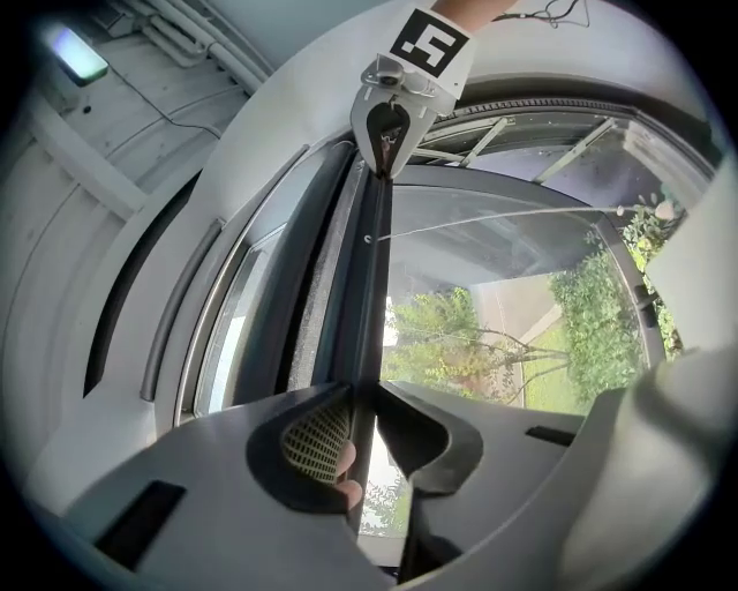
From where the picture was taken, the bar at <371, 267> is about 14.3 cm away.
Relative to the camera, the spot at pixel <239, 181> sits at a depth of 44.3 cm.
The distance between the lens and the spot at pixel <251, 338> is 12.6 cm.
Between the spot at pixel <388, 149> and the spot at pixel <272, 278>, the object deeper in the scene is the spot at pixel <388, 149>.
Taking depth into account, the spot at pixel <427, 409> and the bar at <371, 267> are 10.8 cm apart.
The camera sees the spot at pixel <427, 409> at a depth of 7.0 cm.
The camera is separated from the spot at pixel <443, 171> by 33.0 cm.
